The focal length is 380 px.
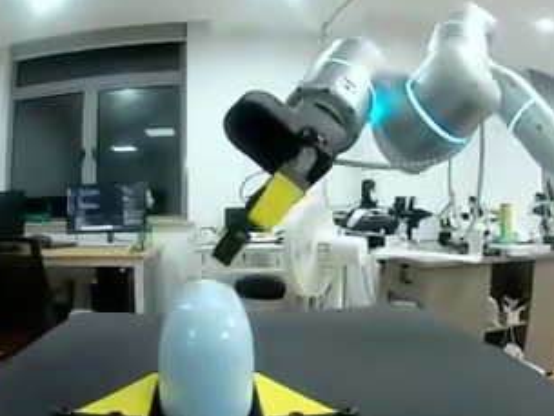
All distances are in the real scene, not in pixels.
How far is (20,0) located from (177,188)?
1.89m

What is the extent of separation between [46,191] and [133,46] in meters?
1.42

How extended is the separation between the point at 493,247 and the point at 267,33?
2.28m

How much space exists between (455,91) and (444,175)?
274.7 centimetres

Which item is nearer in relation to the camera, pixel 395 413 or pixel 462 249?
pixel 395 413

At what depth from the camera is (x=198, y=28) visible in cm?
281.4

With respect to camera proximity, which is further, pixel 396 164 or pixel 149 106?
pixel 149 106

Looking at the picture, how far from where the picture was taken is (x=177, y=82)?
9.434ft

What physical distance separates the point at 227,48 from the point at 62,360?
284.4cm

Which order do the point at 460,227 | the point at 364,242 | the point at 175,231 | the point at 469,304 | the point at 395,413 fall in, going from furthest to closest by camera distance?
the point at 175,231 > the point at 460,227 > the point at 469,304 > the point at 364,242 > the point at 395,413

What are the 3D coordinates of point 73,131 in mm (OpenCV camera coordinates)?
(-1637, -656, 2772)

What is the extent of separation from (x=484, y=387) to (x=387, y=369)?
4.97 inches

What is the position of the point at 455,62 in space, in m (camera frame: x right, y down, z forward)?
(0.207, -0.163, 0.377)

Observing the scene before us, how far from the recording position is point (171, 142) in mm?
2866

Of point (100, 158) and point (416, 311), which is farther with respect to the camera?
point (100, 158)

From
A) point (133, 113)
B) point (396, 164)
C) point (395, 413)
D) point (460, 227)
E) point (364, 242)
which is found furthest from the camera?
point (133, 113)

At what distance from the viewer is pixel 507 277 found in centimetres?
181.5

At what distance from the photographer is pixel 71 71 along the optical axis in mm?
2760

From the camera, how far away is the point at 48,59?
272.7 centimetres

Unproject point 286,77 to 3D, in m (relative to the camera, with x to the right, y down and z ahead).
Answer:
(0.097, -1.019, 2.877)

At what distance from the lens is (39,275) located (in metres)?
1.52

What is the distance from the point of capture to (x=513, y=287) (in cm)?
174.5

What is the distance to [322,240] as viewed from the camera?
128.6 centimetres
